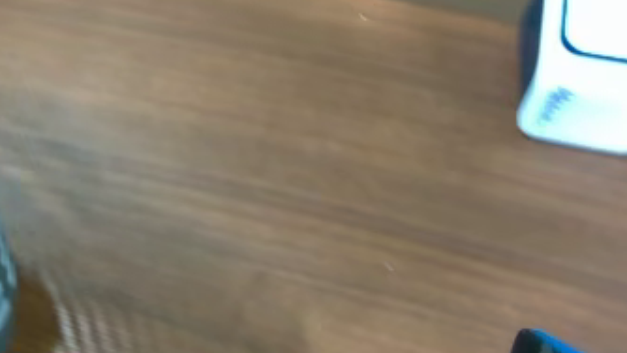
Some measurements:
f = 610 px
Measured from the camera, pixel (89,228) is 0.38m away.
As the crow flies, pixel (183,153) to pixel (282,76) is 0.11m.
The picture puts pixel (183,153) at a depth of 0.43m.
Seen from the camera, pixel (372,276) lies at a depth of 0.39m.
The distance from the camera to pixel (327,25) minus the distance to pixel (209,348) comes out to 0.17m.
Pixel (273,10) is at a depth of 0.52m.
